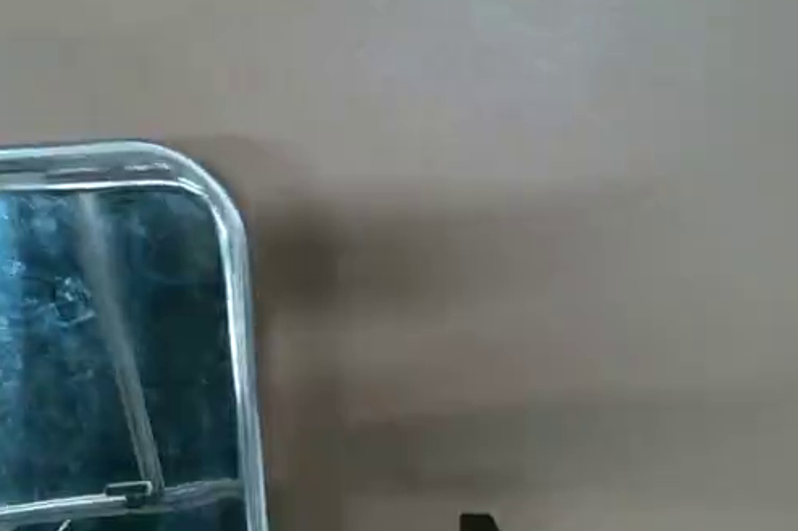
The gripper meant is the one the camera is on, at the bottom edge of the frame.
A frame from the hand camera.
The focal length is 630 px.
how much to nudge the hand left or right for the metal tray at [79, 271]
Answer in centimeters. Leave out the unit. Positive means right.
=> -6.0
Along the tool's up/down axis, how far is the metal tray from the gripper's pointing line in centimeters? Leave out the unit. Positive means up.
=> 6.0
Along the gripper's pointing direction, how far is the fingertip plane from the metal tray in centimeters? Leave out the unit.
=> 2.9
